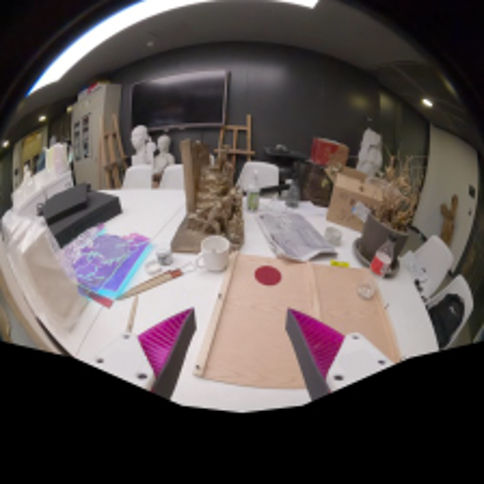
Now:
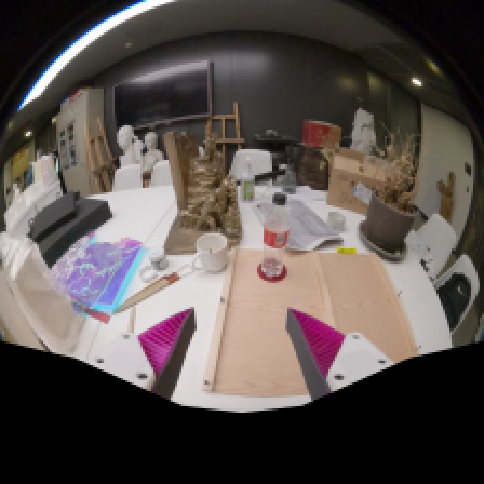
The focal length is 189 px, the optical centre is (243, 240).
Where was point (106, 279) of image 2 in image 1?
[113, 268]
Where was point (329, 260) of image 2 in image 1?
[322, 271]
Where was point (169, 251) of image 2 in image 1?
[175, 249]
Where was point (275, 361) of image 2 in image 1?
[263, 355]
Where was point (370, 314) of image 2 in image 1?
[356, 322]
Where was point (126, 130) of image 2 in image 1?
[140, 130]
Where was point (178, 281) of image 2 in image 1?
[180, 277]
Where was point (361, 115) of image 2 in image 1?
[370, 135]
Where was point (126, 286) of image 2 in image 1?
[131, 276]
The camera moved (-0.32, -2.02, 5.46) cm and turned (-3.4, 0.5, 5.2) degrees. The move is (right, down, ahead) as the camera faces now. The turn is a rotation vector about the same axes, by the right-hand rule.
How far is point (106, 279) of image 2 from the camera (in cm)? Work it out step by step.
Same point in image 1: (113, 268)
Lens distortion: too large to triangulate
Depth ≈ 46.1 cm
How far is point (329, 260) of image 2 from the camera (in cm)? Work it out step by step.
Same point in image 1: (322, 271)
Lens distortion: too large to triangulate
Depth ≈ 59.0 cm
